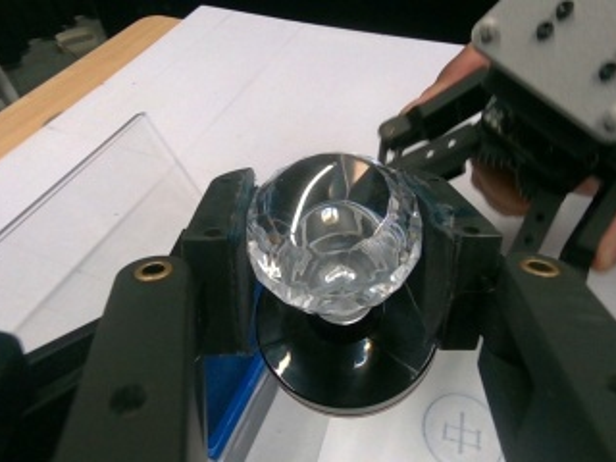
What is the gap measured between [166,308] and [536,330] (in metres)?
0.057

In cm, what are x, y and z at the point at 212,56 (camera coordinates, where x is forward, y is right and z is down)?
(46.7, -10.7, -19.6)

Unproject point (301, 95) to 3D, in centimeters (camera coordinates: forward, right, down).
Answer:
(41.4, -0.7, -13.5)

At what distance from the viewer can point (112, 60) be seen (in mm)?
499

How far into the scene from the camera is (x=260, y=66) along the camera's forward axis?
450 mm

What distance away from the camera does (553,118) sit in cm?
13.4

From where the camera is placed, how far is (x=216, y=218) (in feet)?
0.288

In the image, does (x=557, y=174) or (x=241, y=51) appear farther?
(x=241, y=51)

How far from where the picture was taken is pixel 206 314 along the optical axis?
8.3 centimetres

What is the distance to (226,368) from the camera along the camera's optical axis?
221 millimetres

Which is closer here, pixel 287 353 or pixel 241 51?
pixel 287 353

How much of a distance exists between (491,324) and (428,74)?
0.404 meters

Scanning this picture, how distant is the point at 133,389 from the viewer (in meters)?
0.053

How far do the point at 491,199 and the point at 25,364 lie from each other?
0.667 ft

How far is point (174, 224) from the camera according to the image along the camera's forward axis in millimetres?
308

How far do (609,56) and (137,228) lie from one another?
11.33 inches

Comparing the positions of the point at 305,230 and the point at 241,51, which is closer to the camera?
the point at 305,230

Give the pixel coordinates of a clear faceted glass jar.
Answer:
(333, 226)
